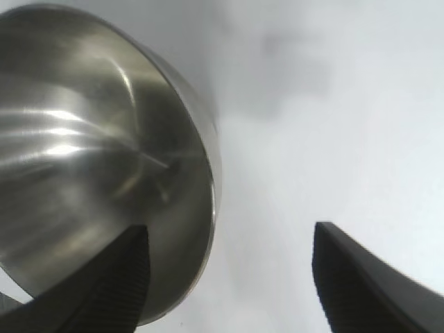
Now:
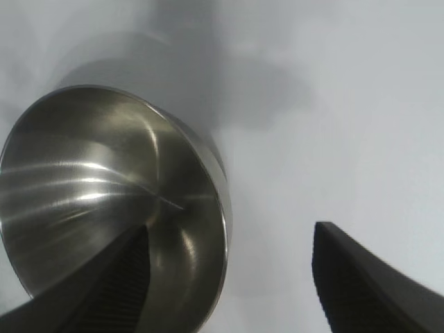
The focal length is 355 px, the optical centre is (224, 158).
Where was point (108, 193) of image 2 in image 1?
[83, 148]
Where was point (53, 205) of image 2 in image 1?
[20, 158]
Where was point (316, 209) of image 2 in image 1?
[319, 169]
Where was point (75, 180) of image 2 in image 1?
[44, 131]
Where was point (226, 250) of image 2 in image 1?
[214, 213]
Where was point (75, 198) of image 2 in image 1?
[46, 152]
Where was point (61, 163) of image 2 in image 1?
[25, 110]
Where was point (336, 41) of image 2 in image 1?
out of view
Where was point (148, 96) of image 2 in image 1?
[126, 34]
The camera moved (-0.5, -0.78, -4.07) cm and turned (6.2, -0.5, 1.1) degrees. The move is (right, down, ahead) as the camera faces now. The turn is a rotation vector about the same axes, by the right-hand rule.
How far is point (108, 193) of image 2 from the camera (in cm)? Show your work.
Match in image 1: (83, 148)
Lens distortion: small
With the camera's turn undone = (83, 148) rotated by (-6.2, 0.5, -1.1) degrees = (86, 189)
Parallax in x = 86 - 108 = -22 px
Pixels from centre = 86 - 224 = -138 px
Depth = (focal length × move right - pixels from centre × move ahead) / parallax = (355 × (-0.5) - (-138) × (-4.07)) / (-22) = (-177.5 - 561.66) / (-22) = -739.16 / (-22) = 33.6 cm
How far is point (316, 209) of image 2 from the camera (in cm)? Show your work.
Match in image 1: (319, 169)
Lens distortion: small
With the camera's turn undone = (319, 169) rotated by (-6.2, 0.5, -1.1) degrees = (324, 206)
Parallax in x = 324 - 316 = 8 px, too small to triangulate
Depth ≈ 29.6 cm
